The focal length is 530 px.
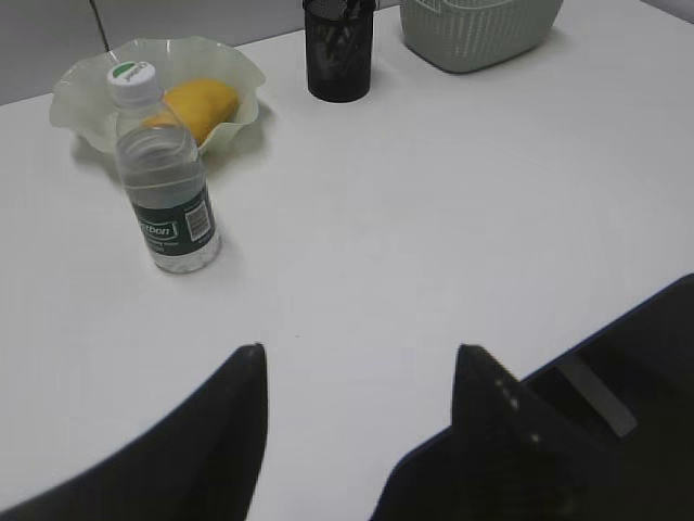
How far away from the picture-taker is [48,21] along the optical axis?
0.589 m

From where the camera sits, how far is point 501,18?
2.095ft

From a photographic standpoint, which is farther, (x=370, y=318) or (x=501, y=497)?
(x=370, y=318)

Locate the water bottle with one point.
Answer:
(166, 179)

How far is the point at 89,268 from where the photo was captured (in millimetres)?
454

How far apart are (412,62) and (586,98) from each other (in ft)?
0.715

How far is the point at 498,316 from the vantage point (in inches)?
16.82

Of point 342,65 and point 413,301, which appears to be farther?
point 342,65

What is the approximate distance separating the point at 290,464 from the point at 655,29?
0.785m

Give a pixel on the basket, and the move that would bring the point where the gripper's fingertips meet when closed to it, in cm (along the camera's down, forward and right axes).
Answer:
(477,33), offset (-28.4, 52.0, 15.3)

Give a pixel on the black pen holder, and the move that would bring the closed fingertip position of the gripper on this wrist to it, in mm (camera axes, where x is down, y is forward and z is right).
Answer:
(338, 52), offset (-243, 470, -11)

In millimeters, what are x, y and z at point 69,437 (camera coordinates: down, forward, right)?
(130, 355, -183)

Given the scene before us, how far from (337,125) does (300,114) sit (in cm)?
4.8

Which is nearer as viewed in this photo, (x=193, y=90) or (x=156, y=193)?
(x=156, y=193)

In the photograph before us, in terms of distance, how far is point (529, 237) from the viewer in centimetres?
48.7

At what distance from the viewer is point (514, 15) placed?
64.5cm

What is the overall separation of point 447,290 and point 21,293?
34.7cm

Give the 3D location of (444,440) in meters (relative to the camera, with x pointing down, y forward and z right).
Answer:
(0.133, 0.358, 0.065)

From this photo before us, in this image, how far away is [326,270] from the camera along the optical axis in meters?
0.456

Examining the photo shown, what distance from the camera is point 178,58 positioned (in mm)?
623
